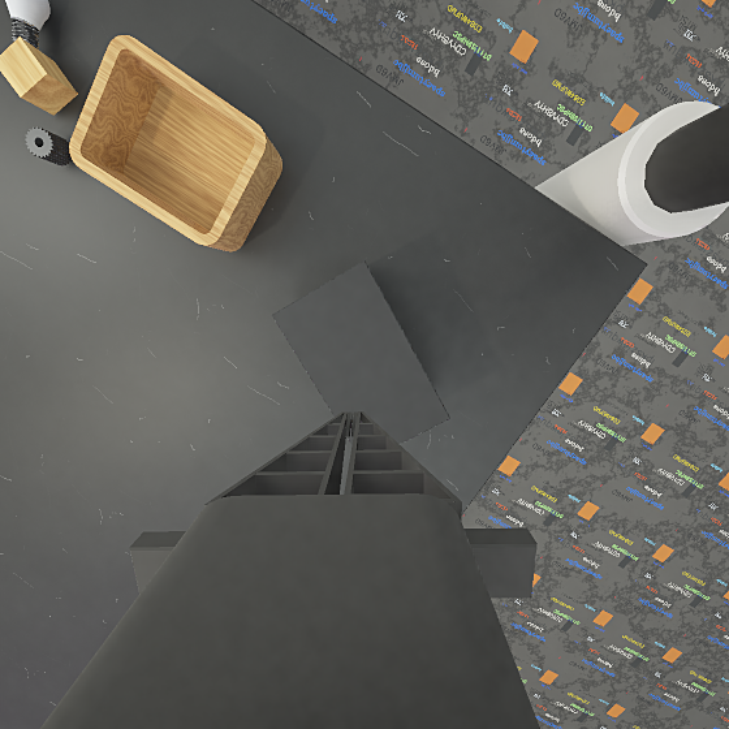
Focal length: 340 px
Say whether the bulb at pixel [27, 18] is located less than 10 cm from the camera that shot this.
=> no
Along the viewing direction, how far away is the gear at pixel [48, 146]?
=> 25.1 cm
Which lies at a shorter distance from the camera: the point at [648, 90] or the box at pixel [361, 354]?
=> the box at pixel [361, 354]
